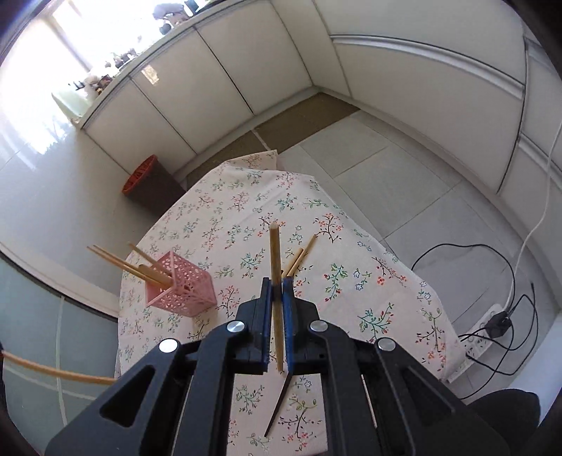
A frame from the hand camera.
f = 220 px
**Question:** Does the spot at pixel (167,297) fall at a range of less than 51 centimetres from the camera?
A. No
B. Yes
**Answer:** B

**Question:** Does the spot at pixel (185,187) fall at a range of less than 200 centimetres from the camera?
A. No
B. Yes
**Answer:** B

**Question:** Does the spot at pixel (426,317) fall at a range of less than 9.8 centimetres from the camera?
A. No
B. Yes
**Answer:** A

**Question:** Does the spot at pixel (142,303) fall at a range of less than 20 centimetres from the camera?
A. No
B. Yes
**Answer:** A

**Question:** Does the spot at pixel (383,372) fall at a range of less than 3 centimetres from the camera?
A. No
B. Yes
**Answer:** A

